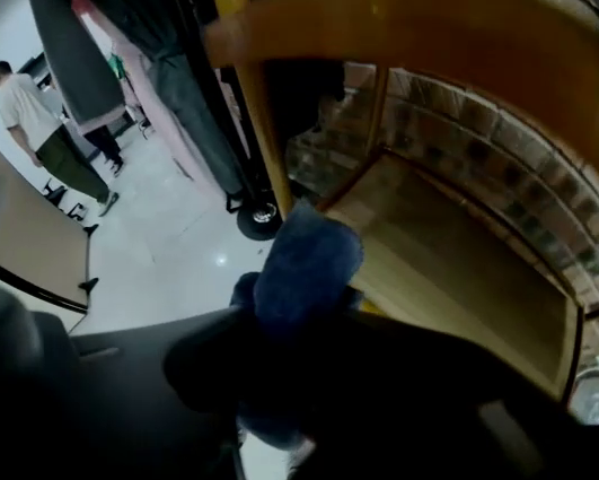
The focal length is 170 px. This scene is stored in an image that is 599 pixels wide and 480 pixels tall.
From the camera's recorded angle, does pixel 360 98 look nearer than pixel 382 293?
No

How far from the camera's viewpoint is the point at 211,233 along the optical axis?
32.30 inches

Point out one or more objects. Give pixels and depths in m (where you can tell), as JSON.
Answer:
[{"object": "post", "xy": [255, 111], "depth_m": 0.098}, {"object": "blue cloth", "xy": [305, 262]}]

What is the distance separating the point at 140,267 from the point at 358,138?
1254 millimetres

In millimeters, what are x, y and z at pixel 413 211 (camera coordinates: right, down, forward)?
(189, -44, 252)

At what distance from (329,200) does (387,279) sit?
0.480ft

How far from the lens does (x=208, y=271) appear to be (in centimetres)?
72.7

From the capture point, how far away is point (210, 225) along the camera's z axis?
33.19 inches

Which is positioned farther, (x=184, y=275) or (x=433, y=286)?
(x=184, y=275)

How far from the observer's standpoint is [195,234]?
83.1cm

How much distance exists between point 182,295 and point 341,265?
0.868 m

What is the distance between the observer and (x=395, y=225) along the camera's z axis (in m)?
0.244

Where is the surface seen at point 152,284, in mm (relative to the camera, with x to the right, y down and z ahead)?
(-787, 254, 732)

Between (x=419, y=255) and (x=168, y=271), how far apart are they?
1017mm

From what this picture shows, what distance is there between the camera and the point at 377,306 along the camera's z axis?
19.4 cm

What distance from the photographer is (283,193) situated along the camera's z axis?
17.1 cm

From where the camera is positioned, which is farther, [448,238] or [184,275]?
[184,275]

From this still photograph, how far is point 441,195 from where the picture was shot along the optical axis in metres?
0.261
